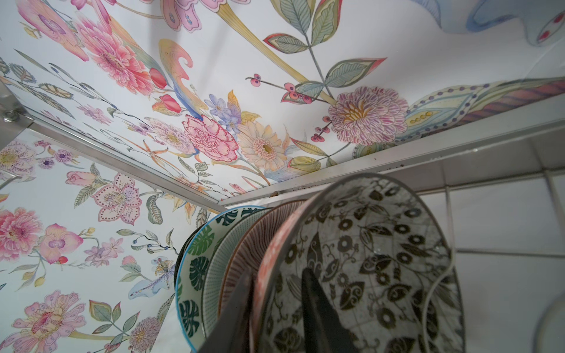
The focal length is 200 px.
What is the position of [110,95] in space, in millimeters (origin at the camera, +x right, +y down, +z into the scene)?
(-337, -138, 405)

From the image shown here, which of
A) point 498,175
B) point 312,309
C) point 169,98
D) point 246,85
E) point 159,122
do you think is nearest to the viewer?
point 312,309

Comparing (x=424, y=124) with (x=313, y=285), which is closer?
(x=313, y=285)

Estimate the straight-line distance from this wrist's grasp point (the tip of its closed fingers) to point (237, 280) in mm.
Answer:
25

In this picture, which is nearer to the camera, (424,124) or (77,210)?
(424,124)

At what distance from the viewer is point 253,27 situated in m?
0.20

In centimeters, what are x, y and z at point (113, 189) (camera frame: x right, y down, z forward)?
(-56.6, 7.3, 69.3)

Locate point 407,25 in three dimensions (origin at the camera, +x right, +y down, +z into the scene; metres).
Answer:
(0.106, -0.106, 0.158)

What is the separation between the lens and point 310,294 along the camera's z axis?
0.244 feet

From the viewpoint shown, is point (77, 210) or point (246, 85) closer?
point (246, 85)

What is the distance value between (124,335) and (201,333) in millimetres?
748

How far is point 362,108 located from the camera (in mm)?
231

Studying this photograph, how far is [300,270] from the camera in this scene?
0.11 metres

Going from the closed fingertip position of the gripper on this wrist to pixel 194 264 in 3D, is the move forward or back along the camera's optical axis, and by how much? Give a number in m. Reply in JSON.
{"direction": "forward", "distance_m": 0.082}

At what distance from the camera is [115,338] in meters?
0.62

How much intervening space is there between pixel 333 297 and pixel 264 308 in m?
0.07

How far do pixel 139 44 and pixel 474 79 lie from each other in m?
0.38

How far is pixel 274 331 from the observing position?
89mm

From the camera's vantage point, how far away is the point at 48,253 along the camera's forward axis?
584 mm

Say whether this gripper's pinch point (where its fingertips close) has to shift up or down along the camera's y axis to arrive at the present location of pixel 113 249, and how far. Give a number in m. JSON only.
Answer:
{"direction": "down", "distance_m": 0.209}

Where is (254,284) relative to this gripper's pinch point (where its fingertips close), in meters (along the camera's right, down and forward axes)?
(-0.008, -0.003, -0.008)

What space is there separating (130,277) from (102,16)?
731 millimetres

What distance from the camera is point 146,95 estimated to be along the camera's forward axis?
36.6 cm

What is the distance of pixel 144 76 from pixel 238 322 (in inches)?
14.74

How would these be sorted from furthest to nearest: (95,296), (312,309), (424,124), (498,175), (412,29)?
(95,296)
(424,124)
(412,29)
(498,175)
(312,309)

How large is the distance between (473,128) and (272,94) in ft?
0.70

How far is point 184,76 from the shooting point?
0.29m
